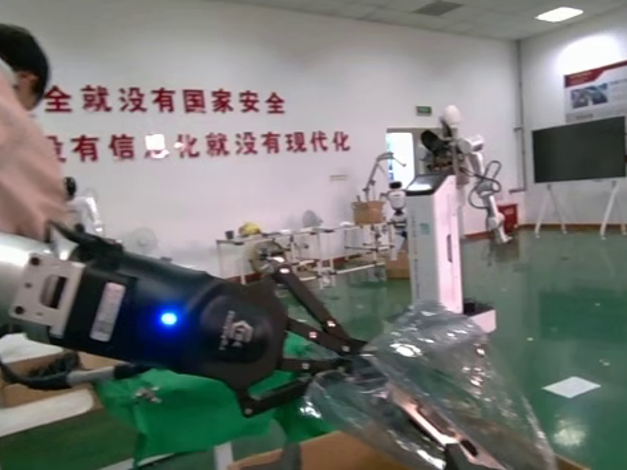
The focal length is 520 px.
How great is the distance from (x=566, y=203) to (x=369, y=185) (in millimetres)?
2853

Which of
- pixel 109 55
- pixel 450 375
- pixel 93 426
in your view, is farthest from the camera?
pixel 109 55

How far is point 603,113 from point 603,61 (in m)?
0.678

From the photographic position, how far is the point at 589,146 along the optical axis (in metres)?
6.628

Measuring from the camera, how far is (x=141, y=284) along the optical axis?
1.094 ft

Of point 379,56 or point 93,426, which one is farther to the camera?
point 379,56

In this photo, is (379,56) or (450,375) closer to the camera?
(450,375)

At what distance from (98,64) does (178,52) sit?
0.827 metres

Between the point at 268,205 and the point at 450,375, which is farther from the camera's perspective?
the point at 268,205

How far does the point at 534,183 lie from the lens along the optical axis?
7498 mm

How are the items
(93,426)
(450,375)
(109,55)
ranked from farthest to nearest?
(109,55) > (93,426) > (450,375)

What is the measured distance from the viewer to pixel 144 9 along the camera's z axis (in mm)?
5627

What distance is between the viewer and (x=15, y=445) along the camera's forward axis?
2.730 metres

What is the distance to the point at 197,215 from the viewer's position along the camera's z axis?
5.903 meters

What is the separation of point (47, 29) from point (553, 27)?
20.815 feet

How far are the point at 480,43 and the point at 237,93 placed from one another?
3.853 m

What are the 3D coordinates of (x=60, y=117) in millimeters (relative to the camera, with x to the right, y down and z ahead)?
(-2497, -1158, 5342)

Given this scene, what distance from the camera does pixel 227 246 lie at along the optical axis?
5948 millimetres

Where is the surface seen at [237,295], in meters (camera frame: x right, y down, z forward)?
(-0.052, 0.042, 0.358)

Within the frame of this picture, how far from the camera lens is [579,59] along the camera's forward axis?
6981 mm

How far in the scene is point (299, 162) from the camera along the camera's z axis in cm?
644.3

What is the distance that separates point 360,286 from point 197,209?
200.5 cm

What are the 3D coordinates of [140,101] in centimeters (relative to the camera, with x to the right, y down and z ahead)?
(-181.6, -139.8, 565.5)
